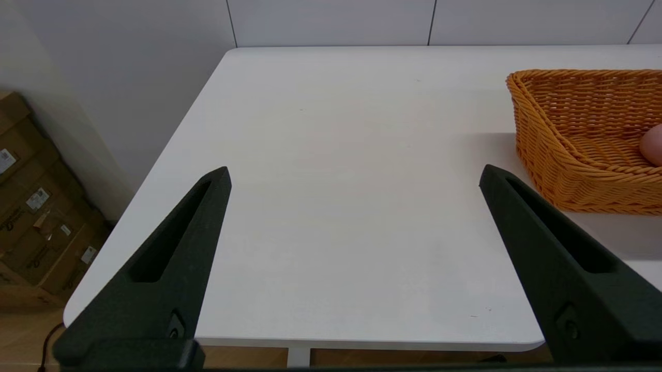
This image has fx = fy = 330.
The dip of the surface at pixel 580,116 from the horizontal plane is 76°.
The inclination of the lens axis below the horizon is 44°.
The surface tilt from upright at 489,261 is 90°.
